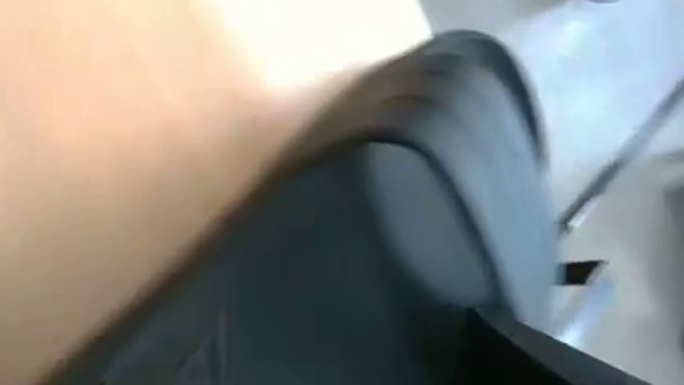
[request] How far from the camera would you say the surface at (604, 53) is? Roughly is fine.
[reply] ~116 inches
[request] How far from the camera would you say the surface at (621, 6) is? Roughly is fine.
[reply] ~125 inches
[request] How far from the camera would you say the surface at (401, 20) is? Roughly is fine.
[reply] ~9 inches
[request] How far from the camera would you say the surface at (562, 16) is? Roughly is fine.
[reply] ~106 inches
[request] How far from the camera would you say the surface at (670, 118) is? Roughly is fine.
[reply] ~134 inches
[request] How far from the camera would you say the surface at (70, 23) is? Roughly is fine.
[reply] ~6 inches
